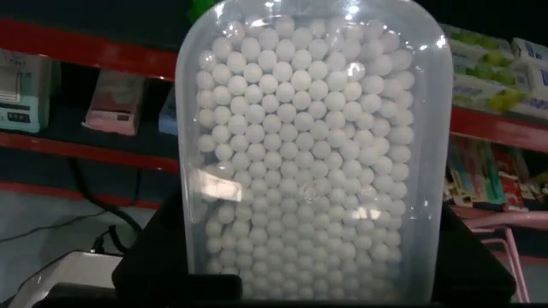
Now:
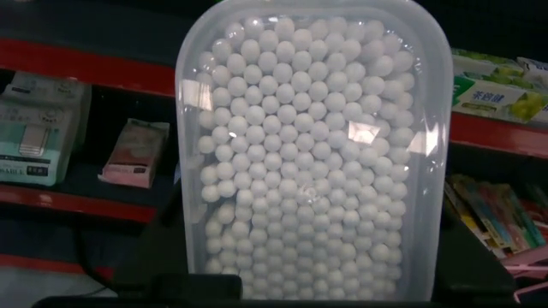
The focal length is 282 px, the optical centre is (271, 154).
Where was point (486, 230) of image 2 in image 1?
[452, 181]
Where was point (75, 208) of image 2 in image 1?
[65, 153]
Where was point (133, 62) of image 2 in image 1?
[91, 42]
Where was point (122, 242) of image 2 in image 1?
[116, 174]
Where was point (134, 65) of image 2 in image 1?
[93, 46]
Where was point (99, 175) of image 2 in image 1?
[83, 123]
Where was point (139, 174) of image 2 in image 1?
[123, 122]
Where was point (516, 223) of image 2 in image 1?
[482, 174]
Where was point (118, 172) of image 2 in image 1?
[101, 119]
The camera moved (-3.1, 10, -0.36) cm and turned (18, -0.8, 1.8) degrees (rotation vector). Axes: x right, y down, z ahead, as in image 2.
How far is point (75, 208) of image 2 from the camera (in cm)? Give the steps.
Same point in image 1: (65, 153)
Lens distortion: small
Without the rotation = (65, 153) rotated by (-18, 0.8, -1.8) degrees = (62, 251)
Parallax in y = 251 − 208 = 43 px
Pixels from centre = 251 − 154 = 97 px
Depth = (focal length × move down − pixels from centre × move ahead) ÷ parallax = (282 × 10 − 97 × (-0.36)) ÷ 43 = (2820 − (-34.92)) ÷ 43 = 2854.92 ÷ 43 = 66.4 cm
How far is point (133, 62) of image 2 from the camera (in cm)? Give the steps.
Same point in image 1: (91, 42)
Lens distortion: small
Without the rotation = (91, 42) rotated by (-18, 0.8, -1.8) degrees = (106, 142)
Parallax in y = 142 − 62 = 80 px
Pixels from centre = 142 − 154 = -12 px
Depth = (focal length × move down − pixels from centre × move ahead) ÷ parallax = (282 × 10 − (-12) × (-0.36)) ÷ 80 = (2820 − 4.32) ÷ 80 = 2815.68 ÷ 80 = 35.2 cm
